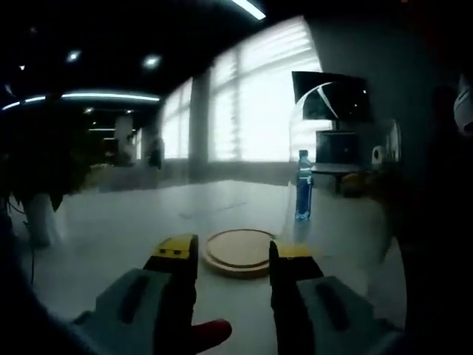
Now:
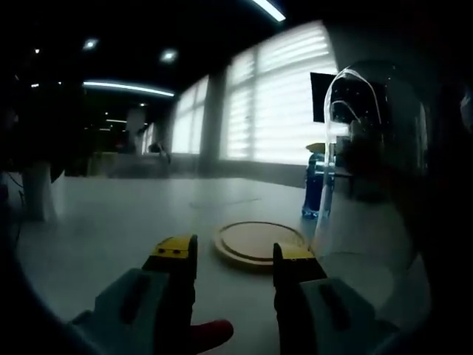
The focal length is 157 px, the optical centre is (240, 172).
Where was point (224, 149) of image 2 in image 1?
[212, 151]
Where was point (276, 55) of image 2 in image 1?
[258, 54]
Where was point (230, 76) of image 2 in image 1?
[213, 78]
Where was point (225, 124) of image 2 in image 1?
[211, 126]
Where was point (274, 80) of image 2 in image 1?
[257, 79]
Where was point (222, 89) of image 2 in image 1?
[206, 91]
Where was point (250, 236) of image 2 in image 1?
[234, 245]
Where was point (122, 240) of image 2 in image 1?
[122, 257]
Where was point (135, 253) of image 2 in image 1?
[135, 268]
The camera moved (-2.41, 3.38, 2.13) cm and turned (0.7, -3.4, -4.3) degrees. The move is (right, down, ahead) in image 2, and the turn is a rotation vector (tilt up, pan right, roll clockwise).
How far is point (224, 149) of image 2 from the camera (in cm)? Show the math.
Same point in image 1: (212, 151)
Lens distortion: small
Without the rotation = (212, 151) rotated by (-0.7, 3.4, 4.3) degrees = (223, 151)
Shift in y = 151 - 149 = 2 px, too small to triangulate
Estimated depth ≈ 233.7 cm
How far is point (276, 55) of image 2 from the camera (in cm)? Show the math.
Same point in image 1: (258, 54)
Lens distortion: too large to triangulate
Estimated depth ≈ 162.5 cm
